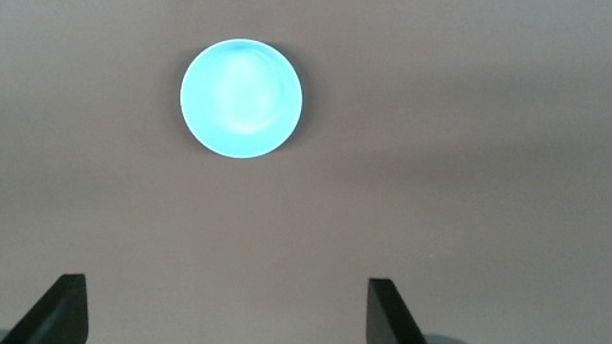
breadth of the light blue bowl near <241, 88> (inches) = 5
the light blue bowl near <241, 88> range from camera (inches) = 20
